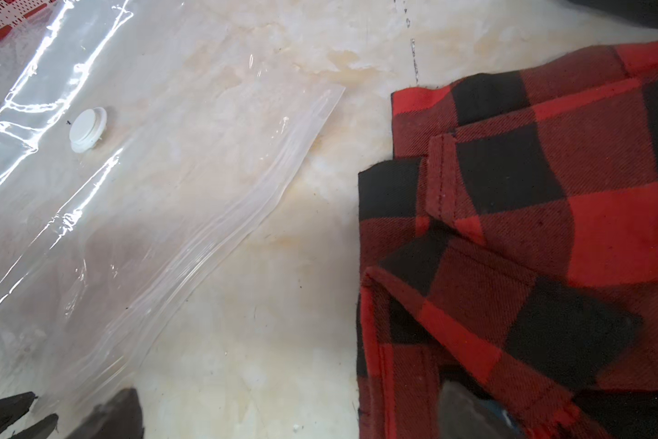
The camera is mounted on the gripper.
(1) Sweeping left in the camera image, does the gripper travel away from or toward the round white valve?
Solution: toward
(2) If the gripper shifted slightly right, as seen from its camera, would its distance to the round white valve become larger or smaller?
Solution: larger
